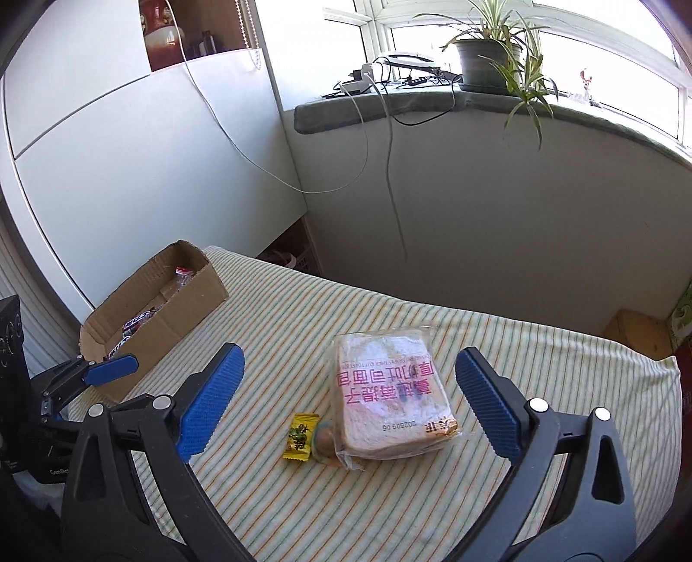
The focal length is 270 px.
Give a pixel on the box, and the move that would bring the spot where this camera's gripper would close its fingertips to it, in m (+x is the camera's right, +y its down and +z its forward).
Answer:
[190, 311], offset (-0.212, 0.015, 0.181)

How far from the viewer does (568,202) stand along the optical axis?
37.7 centimetres

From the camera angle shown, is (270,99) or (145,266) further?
(270,99)

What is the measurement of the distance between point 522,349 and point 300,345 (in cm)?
22.9

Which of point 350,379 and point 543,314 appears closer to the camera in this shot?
point 350,379

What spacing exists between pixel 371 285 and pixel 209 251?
515 millimetres

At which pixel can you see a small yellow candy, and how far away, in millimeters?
(299, 442), 187 millimeters

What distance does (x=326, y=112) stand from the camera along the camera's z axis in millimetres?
539

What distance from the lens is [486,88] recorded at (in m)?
0.36

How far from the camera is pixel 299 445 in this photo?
185 millimetres

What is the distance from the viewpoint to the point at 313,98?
2.208ft

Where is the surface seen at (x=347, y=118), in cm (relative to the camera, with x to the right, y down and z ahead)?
(-0.2, -34.7, 52.5)

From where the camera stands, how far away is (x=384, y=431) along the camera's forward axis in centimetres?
15.3

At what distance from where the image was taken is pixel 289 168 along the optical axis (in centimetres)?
69.3

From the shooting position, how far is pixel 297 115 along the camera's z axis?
582mm

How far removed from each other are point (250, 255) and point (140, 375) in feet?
1.43

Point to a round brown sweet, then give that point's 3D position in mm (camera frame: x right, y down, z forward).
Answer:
(325, 441), at (-18, 134, 181)

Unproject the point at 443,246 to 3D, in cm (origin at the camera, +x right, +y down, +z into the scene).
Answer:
(22.8, -6.5, 60.4)

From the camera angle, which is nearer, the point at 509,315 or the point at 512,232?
the point at 512,232

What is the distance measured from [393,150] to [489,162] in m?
0.20

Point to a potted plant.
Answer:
(485,61)
